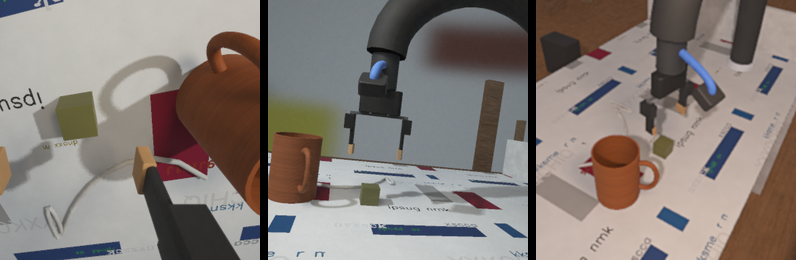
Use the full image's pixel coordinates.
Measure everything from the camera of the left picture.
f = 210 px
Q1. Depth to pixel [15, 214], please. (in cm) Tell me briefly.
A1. Along the camera's viewing axis, pixel [15, 214] is 27.9 cm out.

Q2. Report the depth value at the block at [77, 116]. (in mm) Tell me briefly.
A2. Seen from the camera, the block at [77, 116] lies at a depth of 182 mm.

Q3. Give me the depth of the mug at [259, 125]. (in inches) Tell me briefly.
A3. In this image, the depth of the mug at [259, 125] is roughly 5.2 in.

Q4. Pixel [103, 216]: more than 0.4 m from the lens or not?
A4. No.

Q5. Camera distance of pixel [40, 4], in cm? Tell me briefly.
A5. In this image, the depth of pixel [40, 4] is roughly 16.2 cm.

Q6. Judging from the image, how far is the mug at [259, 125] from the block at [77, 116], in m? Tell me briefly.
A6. The mug at [259, 125] and the block at [77, 116] are 0.129 m apart.

